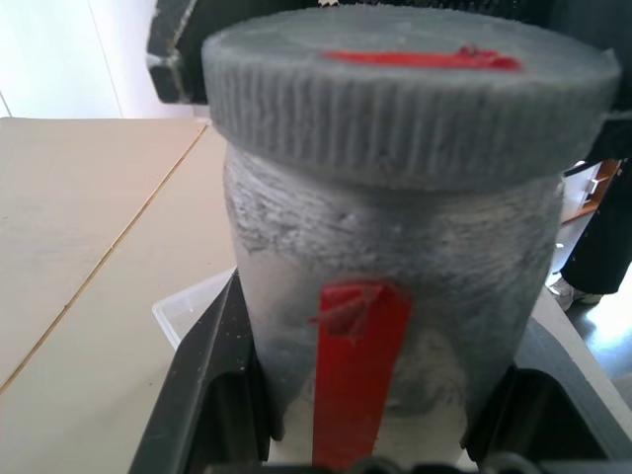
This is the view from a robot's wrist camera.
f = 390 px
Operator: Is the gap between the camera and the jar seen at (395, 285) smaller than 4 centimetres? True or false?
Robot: false
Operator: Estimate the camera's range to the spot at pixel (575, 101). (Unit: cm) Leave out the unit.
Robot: 4.6
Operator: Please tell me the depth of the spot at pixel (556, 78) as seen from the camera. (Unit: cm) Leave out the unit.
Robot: 4.5
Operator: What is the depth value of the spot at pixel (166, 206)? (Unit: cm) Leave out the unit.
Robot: 41.7
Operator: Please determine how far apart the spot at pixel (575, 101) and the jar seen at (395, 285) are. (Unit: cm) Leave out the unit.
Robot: 3.2
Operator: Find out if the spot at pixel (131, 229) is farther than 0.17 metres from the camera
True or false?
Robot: true
